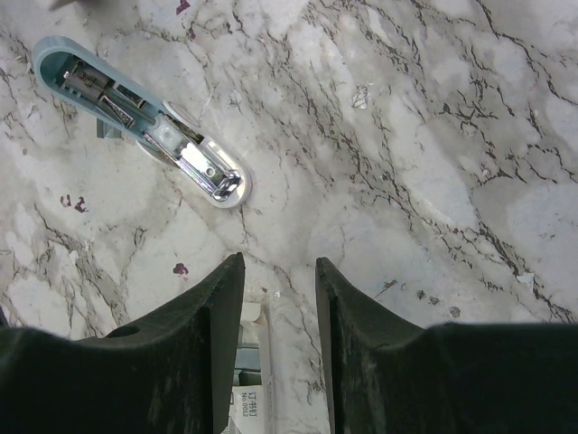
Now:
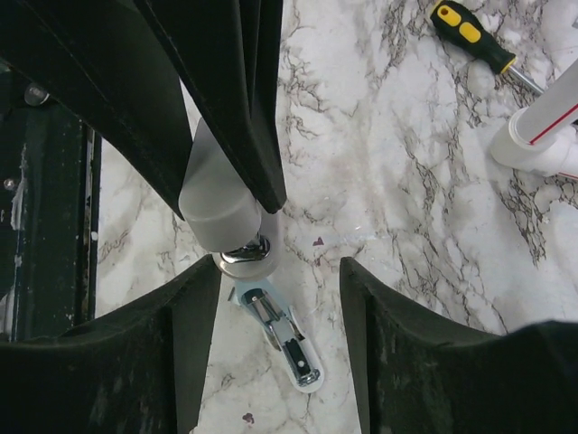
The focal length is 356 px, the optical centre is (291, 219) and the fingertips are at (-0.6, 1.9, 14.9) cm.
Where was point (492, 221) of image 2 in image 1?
out of view
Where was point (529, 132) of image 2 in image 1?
out of view
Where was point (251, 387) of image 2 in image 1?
[169, 232]
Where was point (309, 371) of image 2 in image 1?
[224, 176]
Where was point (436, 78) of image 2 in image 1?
out of view
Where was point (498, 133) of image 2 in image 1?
out of view
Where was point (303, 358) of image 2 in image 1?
[211, 163]
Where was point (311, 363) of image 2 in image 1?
[223, 167]
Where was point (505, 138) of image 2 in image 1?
out of view
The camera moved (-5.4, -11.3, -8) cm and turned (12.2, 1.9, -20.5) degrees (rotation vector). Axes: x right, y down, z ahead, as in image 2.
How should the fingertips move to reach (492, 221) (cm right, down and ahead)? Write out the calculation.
Match in image 1: out of view, so can't triangulate
Estimated depth: about 28.5 cm
Right of the camera: about 16.3 cm
Down from the camera: about 0.2 cm
Offset = (right, down, depth) - fingertips = (16.3, 0.2, 28.5) - (-0.6, 1.9, 14.9) = (16.9, -1.7, 13.6) cm
Between the fingers? no
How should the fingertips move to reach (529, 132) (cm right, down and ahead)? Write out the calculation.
Match in image 1: out of view, so can't triangulate
Estimated depth: about 23.6 cm
Right of the camera: about 16.0 cm
Down from the camera: about -5.9 cm
Offset = (right, down, depth) - fingertips = (16.0, -5.9, 23.6) - (-0.6, 1.9, 14.9) = (16.6, -7.8, 8.7) cm
Between the fingers? no
